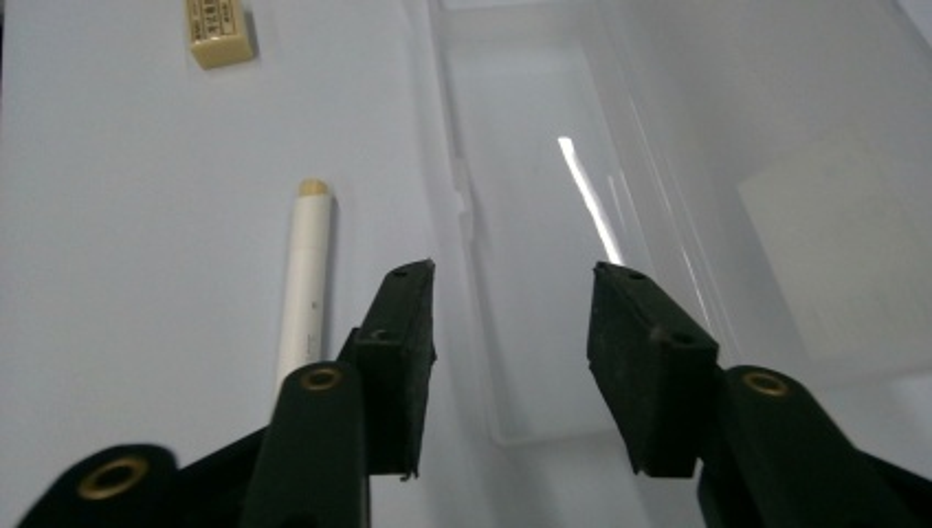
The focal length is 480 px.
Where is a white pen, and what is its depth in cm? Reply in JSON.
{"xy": [306, 273], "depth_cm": 16.1}
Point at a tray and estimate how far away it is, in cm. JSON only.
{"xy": [528, 221], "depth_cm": 18.1}
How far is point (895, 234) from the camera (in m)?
0.109
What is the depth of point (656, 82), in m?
0.209
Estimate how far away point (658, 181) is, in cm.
18.9
